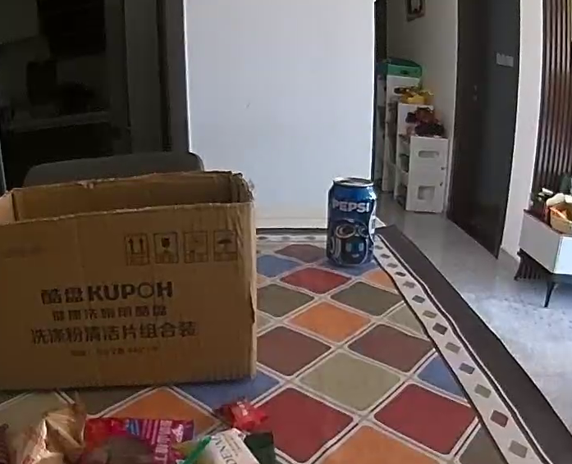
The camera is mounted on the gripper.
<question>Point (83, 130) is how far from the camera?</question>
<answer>2.54 meters.</answer>
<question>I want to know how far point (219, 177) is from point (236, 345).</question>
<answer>0.17 meters.</answer>
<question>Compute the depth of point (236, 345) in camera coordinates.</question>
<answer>0.38 meters.</answer>
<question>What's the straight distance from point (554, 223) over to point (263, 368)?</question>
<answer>2.20 meters.</answer>
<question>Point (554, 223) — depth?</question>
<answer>2.18 meters.</answer>
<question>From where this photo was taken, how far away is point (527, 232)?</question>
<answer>2.43 meters.</answer>
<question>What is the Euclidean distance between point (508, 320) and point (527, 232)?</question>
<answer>0.57 meters.</answer>
